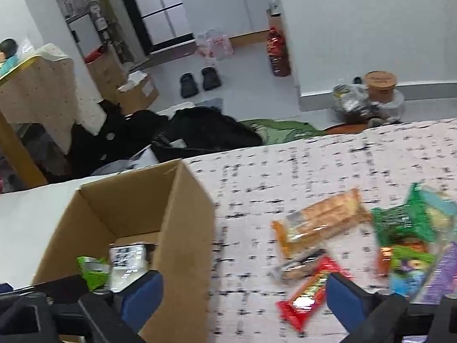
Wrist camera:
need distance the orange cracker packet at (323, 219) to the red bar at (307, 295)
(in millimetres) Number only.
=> 83
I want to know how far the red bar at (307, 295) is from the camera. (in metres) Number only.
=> 0.265
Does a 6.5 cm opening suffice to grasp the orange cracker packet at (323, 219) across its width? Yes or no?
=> Yes.
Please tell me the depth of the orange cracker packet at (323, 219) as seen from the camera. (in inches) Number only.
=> 12.2
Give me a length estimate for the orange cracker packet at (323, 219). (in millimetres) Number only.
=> 98
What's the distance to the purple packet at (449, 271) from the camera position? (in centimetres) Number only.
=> 20.8
